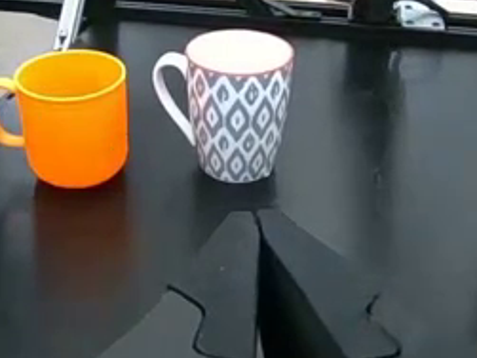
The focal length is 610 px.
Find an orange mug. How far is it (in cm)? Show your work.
Pixel: (69, 82)
Edges: (53, 52), (56, 186)
Span in pixels = √((56 - 53)² + (186 - 52)²) = 134 px
True span ≈ 10.7 cm
Depth = focal length × true span / span in pixels = 610 × 10.7 / 134 = 48.7 cm
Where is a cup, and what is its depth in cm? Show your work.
Pixel: (234, 63)
Edges: (211, 176), (226, 30)
Span in pixels = √((226 - 211)² + (176 - 30)²) = 147 px
True span ≈ 11.8 cm
Depth = focal length × true span / span in pixels = 610 × 11.8 / 147 = 49.0 cm
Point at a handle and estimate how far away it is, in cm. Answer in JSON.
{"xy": [171, 61], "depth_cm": 48.4}
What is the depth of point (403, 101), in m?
0.609
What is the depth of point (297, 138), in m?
0.554
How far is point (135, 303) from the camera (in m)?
0.390
